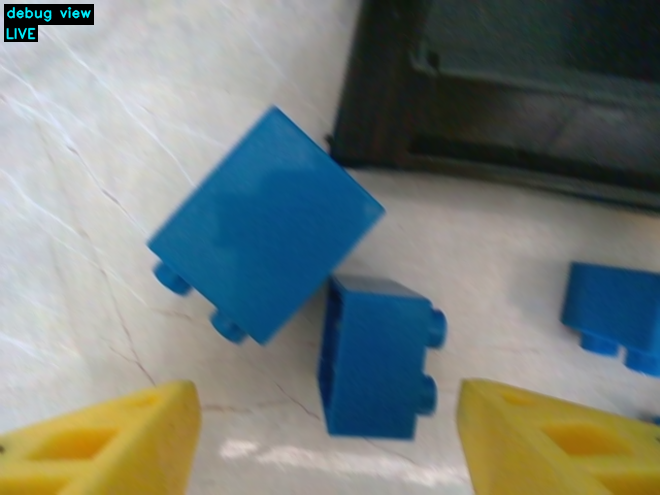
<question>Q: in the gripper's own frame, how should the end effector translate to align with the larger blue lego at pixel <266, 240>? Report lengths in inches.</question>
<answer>Left by 0.5 inches and up by 1.5 inches</answer>
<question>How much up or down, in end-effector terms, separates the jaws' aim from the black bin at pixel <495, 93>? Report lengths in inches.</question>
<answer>Up by 2.6 inches</answer>
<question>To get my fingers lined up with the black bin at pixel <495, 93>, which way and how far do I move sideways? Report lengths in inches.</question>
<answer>Right by 1.3 inches</answer>
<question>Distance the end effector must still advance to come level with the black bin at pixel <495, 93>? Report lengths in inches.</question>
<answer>0.6 inches</answer>
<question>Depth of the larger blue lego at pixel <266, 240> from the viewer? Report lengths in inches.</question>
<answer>3.2 inches</answer>
